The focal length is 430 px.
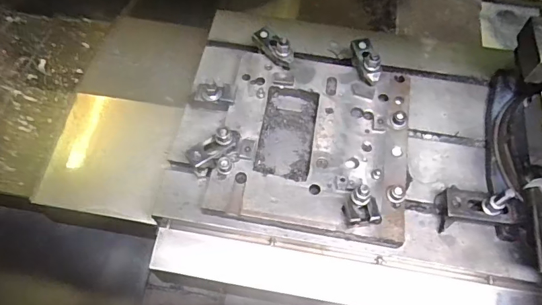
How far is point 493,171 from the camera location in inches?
31.06

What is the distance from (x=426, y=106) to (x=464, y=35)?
2.581ft

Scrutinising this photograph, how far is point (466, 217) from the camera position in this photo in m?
0.707

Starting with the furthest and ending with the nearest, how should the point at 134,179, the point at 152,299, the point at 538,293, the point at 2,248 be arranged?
the point at 2,248 > the point at 152,299 > the point at 134,179 > the point at 538,293

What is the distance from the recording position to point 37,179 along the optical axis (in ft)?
2.875

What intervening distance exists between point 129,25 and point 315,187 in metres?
0.623

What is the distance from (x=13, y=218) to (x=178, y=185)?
814mm

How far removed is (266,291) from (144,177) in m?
0.349

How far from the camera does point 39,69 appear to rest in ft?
3.214

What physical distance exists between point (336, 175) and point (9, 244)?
1.054 metres

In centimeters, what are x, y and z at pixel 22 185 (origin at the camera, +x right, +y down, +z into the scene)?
(-49.7, 6.5, 86.6)

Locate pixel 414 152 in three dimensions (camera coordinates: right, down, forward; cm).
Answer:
(27.3, 0.1, 82.5)

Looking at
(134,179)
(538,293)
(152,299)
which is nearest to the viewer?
(538,293)

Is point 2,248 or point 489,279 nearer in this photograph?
point 489,279

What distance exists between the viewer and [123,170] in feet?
2.889

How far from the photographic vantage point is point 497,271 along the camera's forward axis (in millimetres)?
718

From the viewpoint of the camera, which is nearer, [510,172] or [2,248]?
[510,172]

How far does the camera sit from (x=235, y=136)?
0.764 meters

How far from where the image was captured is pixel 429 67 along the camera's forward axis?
89.0cm

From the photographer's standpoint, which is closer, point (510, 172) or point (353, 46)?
point (510, 172)

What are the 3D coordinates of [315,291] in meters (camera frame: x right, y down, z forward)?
(0.094, 0.297, 0.928)

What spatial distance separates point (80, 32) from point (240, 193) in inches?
24.11

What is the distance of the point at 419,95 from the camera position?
874 millimetres
